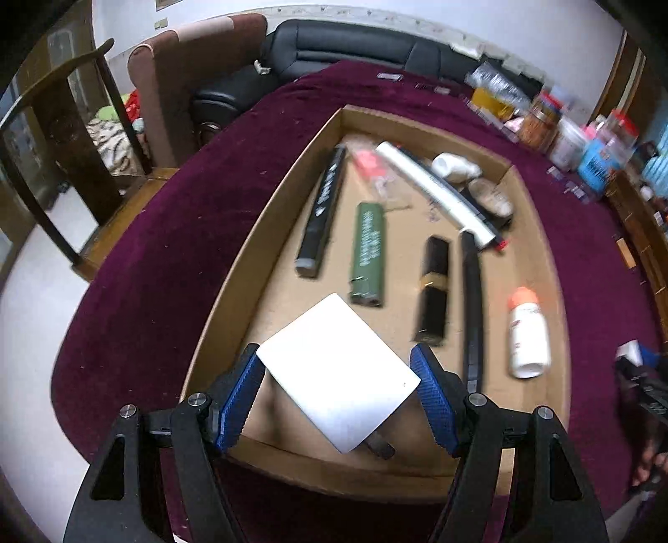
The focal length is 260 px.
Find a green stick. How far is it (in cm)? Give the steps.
Position in the image: (368, 255)
Opposite edges: (353, 254), (385, 255)
Size in pixels = sqrt((385 - 353)^2 + (255 - 254)^2) = 32 px
True size: about 2.1 cm
Depth = focal length * true size / size in pixels = 260 * 2.1 / 32 = 17.1 cm
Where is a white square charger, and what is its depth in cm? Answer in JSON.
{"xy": [334, 376], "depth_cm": 10.2}
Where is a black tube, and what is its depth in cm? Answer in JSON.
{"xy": [434, 288], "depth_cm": 14.6}
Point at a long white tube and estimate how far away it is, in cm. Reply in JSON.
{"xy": [439, 192], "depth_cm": 20.1}
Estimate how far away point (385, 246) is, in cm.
17.8
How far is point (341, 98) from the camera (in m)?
0.313
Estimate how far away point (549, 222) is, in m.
0.238
